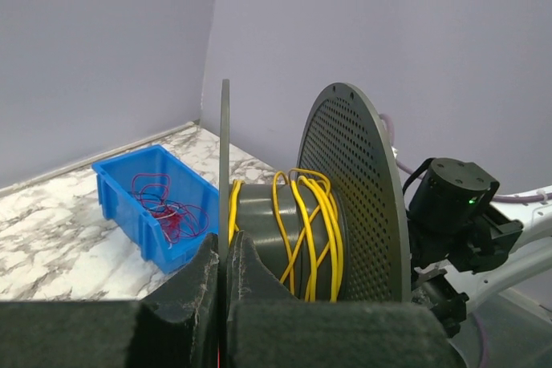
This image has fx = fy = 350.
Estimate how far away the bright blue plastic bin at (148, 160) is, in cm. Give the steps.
Real span ≈ 17.3 cm
Edges: (122, 230), (186, 167)
Span in the image = √((186 - 122)² + (230 - 167)²) = 90 px
Depth = focal length · real span / span in the image = 350 · 17.3 / 90 = 67.3 cm
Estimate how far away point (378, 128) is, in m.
0.141
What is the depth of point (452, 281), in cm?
51.2
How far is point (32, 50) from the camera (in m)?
0.632
